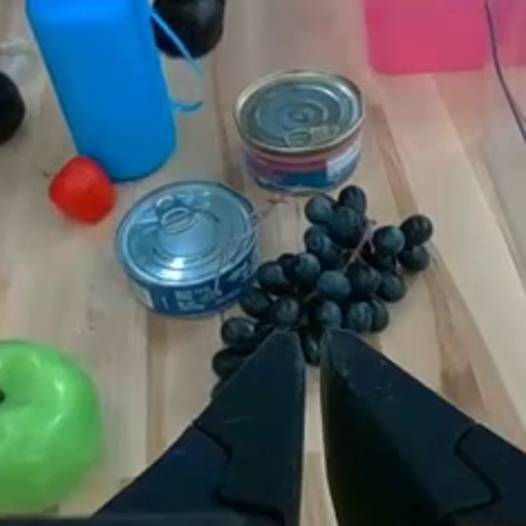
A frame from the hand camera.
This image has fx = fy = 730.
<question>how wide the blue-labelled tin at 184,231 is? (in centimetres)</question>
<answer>8.0 cm</answer>
